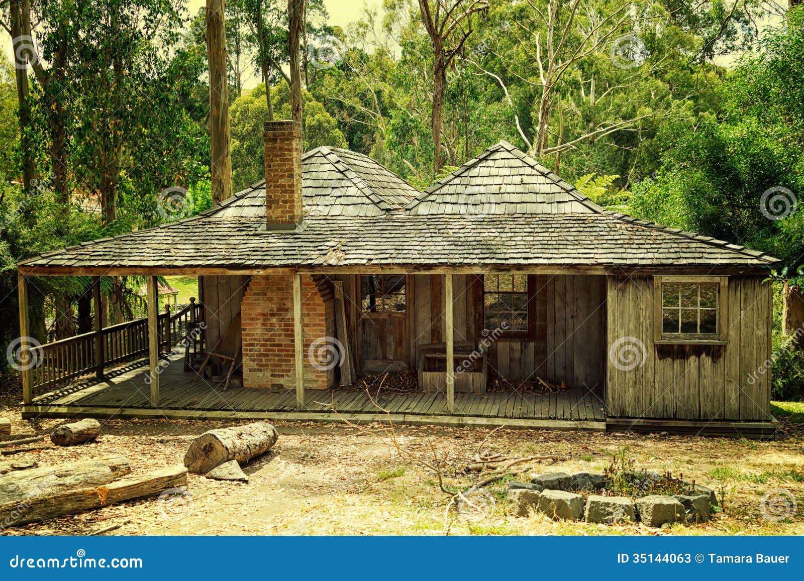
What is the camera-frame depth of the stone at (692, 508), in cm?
711.3
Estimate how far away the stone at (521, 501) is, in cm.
737.9
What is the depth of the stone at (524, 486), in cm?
769.1
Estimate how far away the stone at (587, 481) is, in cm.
792.2
